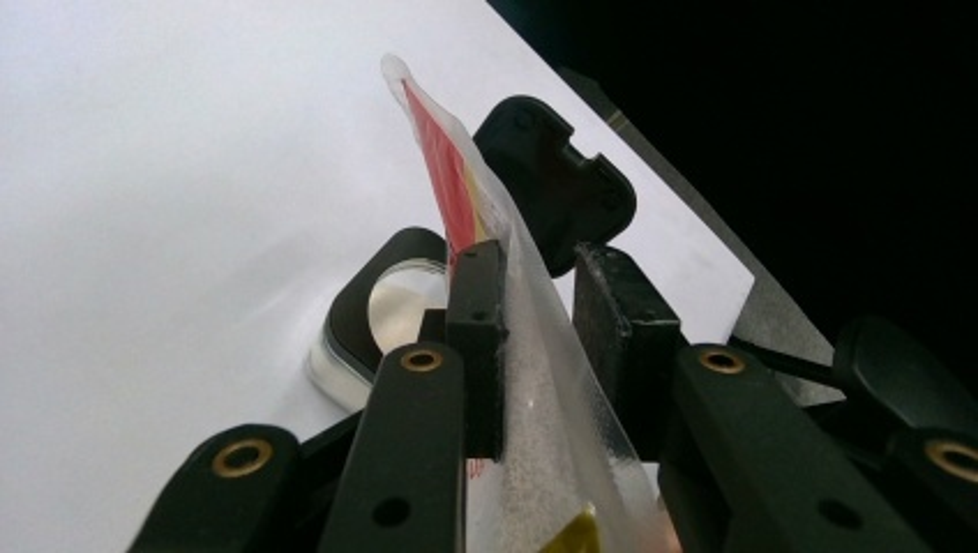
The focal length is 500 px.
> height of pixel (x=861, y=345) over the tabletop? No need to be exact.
85 millimetres
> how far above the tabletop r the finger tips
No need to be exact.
196 millimetres
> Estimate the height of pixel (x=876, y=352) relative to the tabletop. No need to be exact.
87 millimetres
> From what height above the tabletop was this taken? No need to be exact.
285 millimetres
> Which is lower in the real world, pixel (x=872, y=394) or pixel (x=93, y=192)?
pixel (x=93, y=192)
